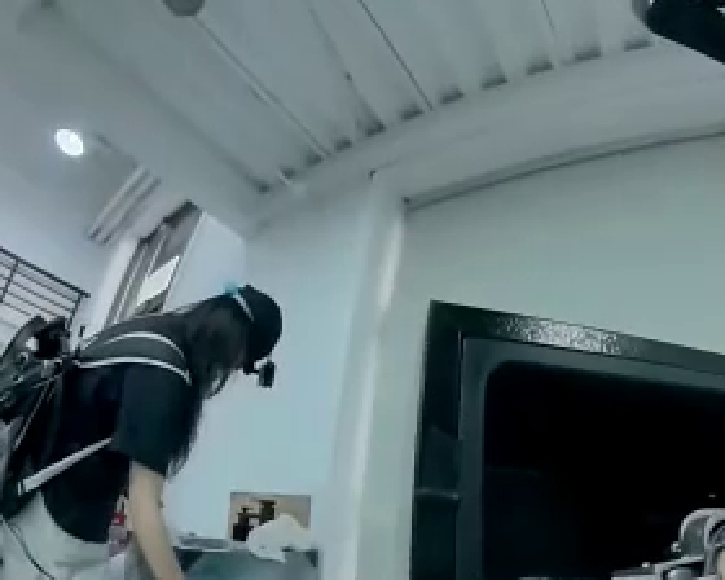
Is the surface at (661, 53) nearer to the point the photo was taken from than the surface at (697, 550)? Answer: no
Give an estimate of the distance between the surface at (578, 156) and the surface at (661, 53). Answer in m. Digits only. Answer: 0.64
How far is it from the surface at (464, 182) over to the surface at (495, 291)? Answer in m. Digits only. Answer: 0.77
What's the camera depth reading for the surface at (464, 182)? Answer in m. Digits only. Answer: 2.11
